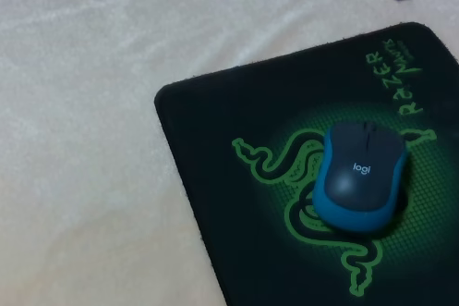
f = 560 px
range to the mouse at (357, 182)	367 mm
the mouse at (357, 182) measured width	53 mm
